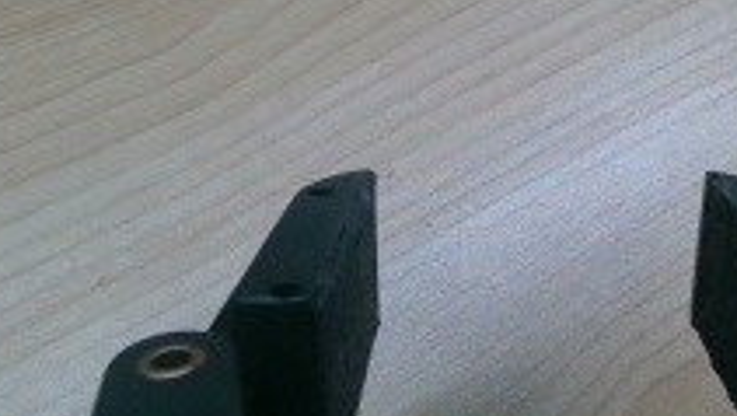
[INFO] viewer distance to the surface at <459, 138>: 15.8 cm.
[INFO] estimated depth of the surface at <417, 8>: 17.7 cm.
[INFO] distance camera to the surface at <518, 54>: 16.7 cm.
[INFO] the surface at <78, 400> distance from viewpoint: 14.0 cm.
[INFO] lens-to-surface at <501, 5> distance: 17.5 cm.
